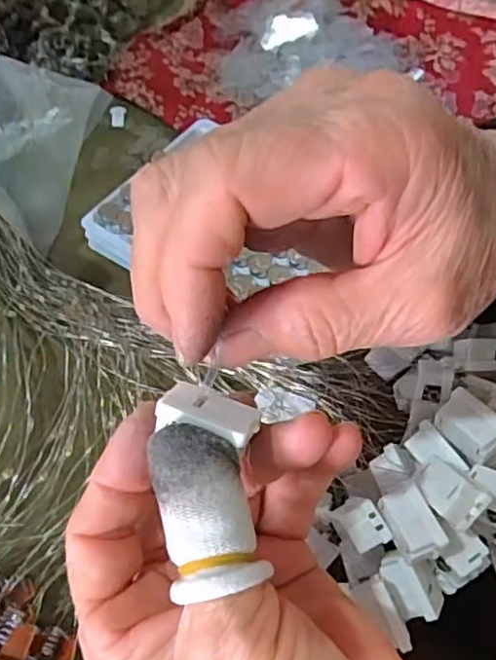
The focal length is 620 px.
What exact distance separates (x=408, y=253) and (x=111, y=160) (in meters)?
0.259

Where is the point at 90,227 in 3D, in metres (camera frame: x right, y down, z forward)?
(-0.078, -0.048, 0.326)

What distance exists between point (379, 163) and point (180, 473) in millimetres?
86

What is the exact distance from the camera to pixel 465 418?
0.223 metres

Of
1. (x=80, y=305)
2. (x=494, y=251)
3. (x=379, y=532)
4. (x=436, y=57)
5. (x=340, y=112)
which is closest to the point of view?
(x=340, y=112)

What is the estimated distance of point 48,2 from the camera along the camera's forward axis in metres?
0.439

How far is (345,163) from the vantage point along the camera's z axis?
0.463 feet

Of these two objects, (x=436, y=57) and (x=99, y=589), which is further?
(x=436, y=57)

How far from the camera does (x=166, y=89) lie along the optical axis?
1.307ft

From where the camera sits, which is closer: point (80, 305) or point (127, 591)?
point (127, 591)

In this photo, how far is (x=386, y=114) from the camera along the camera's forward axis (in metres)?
0.144

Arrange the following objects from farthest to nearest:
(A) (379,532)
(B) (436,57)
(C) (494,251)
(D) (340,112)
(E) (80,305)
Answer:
(B) (436,57)
(E) (80,305)
(A) (379,532)
(C) (494,251)
(D) (340,112)

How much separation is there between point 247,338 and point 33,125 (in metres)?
0.211

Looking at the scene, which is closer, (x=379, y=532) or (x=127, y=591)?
(x=127, y=591)

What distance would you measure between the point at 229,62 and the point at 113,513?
32.1 centimetres

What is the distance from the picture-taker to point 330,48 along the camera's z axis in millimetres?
403

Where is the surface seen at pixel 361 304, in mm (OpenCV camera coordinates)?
(29, -6, 163)

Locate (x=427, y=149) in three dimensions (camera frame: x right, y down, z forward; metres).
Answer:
(0.040, -0.039, 0.146)

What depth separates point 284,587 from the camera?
0.181 m

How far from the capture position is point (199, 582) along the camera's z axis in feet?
0.475

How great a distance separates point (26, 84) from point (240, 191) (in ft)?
0.742

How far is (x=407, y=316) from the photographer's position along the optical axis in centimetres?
16.2

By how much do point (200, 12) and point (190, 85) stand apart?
0.067m
